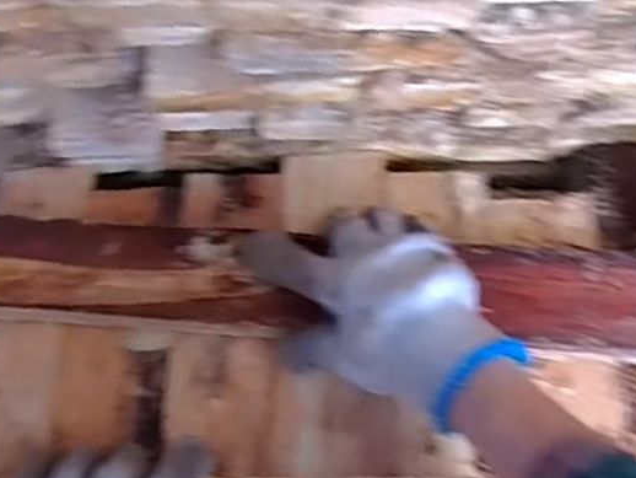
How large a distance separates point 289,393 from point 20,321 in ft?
0.623

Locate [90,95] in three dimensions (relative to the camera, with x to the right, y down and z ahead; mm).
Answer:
(-158, -97, 513)

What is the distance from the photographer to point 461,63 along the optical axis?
442 millimetres

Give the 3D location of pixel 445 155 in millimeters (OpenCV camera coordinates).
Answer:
(95, -60, 533)

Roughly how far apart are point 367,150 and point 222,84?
0.121 metres

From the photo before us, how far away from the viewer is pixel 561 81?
1.532ft

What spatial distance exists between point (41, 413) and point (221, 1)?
27.8 cm

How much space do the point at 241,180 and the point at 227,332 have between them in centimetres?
12.5

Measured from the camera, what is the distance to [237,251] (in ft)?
1.553

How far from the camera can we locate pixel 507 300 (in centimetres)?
43.6

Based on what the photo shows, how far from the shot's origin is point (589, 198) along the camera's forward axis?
497 mm

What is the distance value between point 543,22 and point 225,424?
0.309 m

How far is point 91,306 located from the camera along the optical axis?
1.550 feet

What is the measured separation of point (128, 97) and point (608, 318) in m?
0.352

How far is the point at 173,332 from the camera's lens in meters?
0.464

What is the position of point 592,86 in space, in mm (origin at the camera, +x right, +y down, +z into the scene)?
(181, -98, 473)

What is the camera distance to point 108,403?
44.6 centimetres

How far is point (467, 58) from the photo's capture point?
44.1 cm
